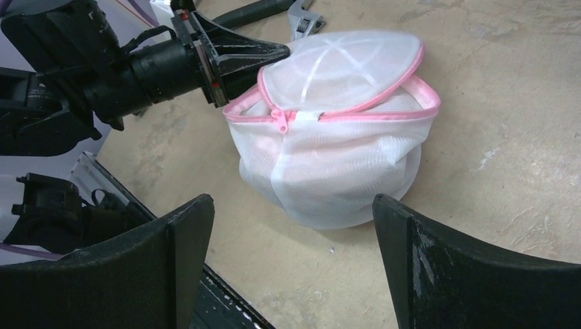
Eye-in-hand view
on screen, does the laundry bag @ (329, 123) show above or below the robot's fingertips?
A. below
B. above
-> B. above
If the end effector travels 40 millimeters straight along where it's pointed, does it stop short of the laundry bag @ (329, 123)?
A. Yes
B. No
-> A. Yes
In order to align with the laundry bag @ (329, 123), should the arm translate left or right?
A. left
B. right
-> B. right
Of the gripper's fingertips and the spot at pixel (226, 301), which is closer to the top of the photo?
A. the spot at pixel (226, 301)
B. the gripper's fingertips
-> B. the gripper's fingertips
